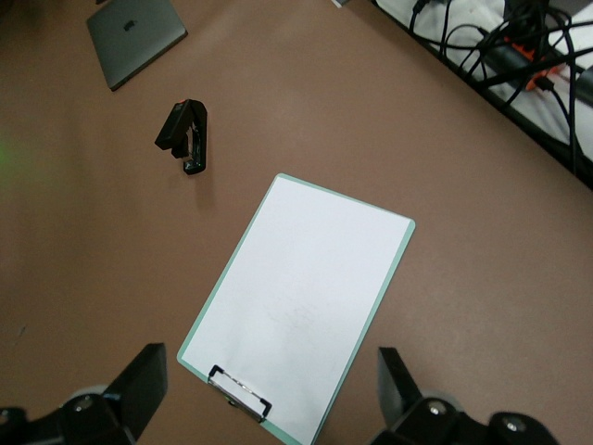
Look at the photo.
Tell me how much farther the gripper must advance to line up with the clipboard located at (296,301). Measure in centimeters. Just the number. 29.9
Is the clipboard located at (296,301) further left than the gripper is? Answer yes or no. No.
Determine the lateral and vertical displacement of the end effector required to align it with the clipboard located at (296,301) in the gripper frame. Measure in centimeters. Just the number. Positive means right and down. [1.1, 7.7]
